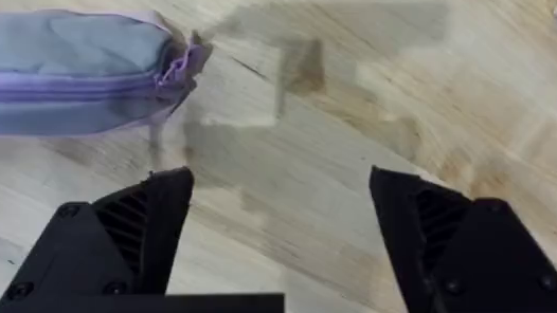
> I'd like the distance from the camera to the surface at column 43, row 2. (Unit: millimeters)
280 millimeters
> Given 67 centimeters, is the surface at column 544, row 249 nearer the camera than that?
yes
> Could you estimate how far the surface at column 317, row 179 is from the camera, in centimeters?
32.8 centimeters
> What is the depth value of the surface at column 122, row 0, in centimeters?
28.3 centimeters
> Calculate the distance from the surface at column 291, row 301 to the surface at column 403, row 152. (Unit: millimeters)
170 millimeters
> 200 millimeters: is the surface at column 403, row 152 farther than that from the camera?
yes
